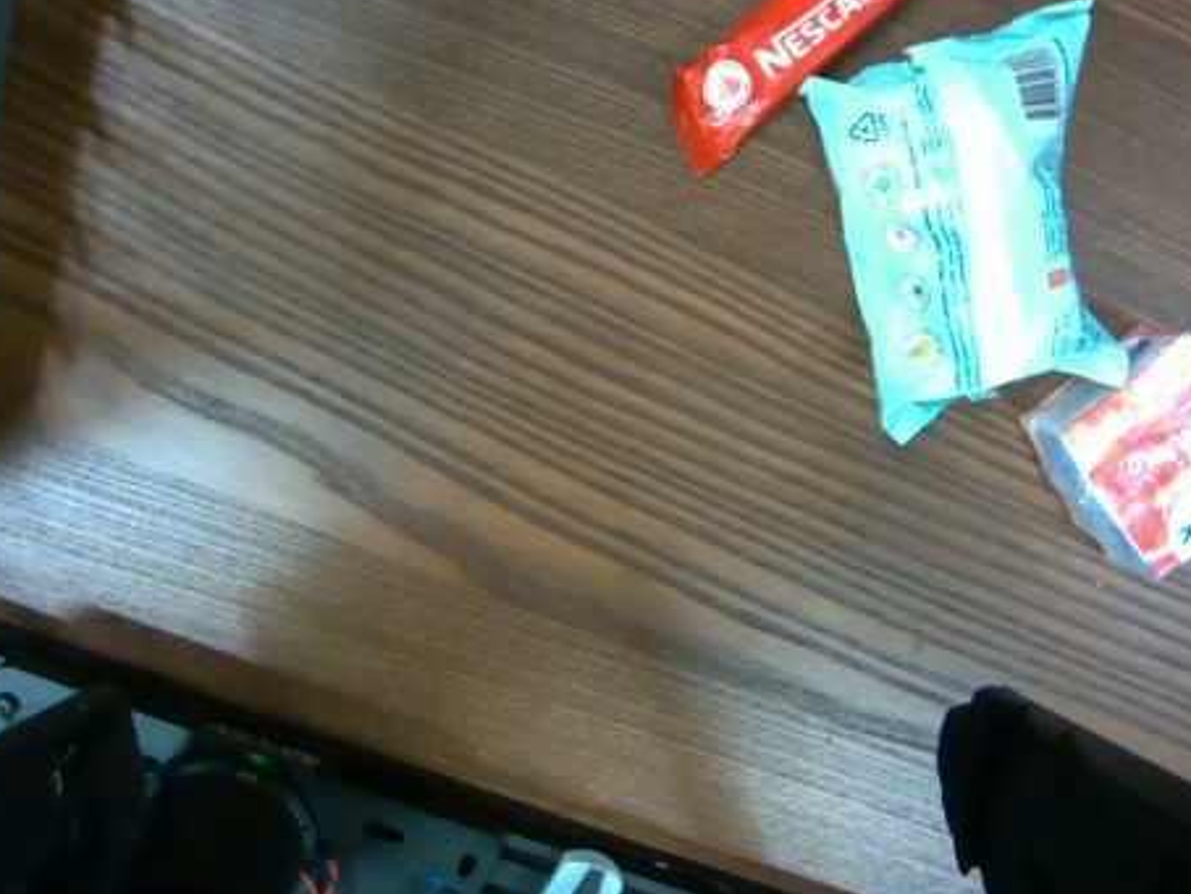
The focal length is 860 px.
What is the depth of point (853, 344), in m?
0.302
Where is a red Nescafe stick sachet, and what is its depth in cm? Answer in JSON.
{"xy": [746, 77], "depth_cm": 26.8}
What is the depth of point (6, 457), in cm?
31.5
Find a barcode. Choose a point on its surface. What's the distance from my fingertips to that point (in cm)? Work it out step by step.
Where the fingertips would meet: pixel (545, 731), depth ≈ 9.5 cm
Barcode: pixel (1032, 66), depth ≈ 24.5 cm
Ahead = object depth - fingertip depth = 24.5 - 9.5 = 15.0 cm
Right of the fingertips ≈ 14.0 cm
Down from the fingertips ≈ -13.9 cm
Straight-line distance = sqrt(ahead^2 + right^2 + down^2) = sqrt(15.0^2 + 14.0^2 + (-13.9)^2) = 24.8 cm
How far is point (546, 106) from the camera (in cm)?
28.1
